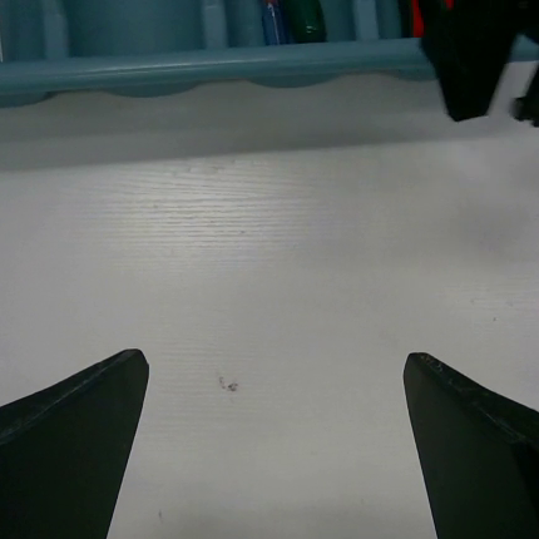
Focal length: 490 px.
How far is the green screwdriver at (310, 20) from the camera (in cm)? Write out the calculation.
True size ≈ 3.0 cm
Edge pixels: (287, 20), (324, 20)
Size in the image = 324 − 287 = 37 px
Distance = focal length × true size ÷ size in the image = 490 × 3.0 ÷ 37 = 39.7 cm
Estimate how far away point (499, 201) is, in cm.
43.3
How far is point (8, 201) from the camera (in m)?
0.41
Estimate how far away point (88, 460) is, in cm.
11.0
